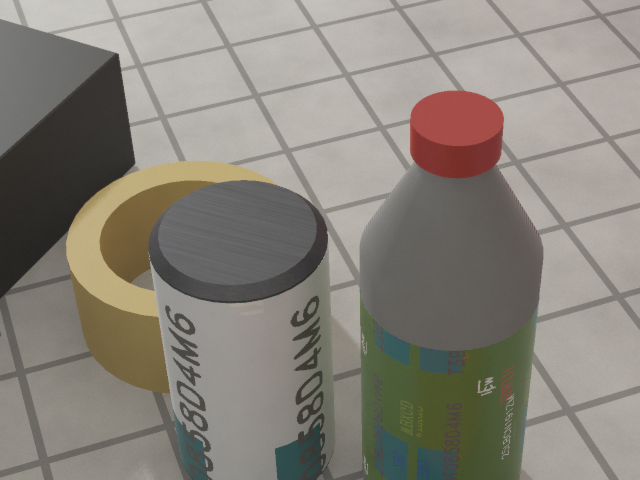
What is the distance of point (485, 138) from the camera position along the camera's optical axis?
42.6 cm

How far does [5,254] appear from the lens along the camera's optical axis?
638mm

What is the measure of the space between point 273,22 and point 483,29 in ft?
0.416

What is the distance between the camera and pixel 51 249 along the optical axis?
2.205 feet

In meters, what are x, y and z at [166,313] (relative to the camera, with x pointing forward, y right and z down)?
(0.494, -0.056, 0.027)

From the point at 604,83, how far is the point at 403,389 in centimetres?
34.2

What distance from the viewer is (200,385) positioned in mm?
506

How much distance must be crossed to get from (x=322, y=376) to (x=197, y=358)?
5.4 centimetres

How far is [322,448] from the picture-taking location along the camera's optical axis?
0.548m

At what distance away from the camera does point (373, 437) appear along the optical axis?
20.28 inches

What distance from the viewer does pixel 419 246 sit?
446 millimetres

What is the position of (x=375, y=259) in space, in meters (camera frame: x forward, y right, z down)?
(0.460, 0.019, 0.007)

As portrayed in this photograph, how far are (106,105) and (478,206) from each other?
0.957 ft

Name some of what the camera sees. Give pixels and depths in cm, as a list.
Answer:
- bottle [448, 305]: 44.8 cm

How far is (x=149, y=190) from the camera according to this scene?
0.631 meters

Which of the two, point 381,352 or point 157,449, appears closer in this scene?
point 381,352

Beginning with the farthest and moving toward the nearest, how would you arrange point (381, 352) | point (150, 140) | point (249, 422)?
point (150, 140), point (249, 422), point (381, 352)

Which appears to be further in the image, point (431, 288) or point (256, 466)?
point (256, 466)
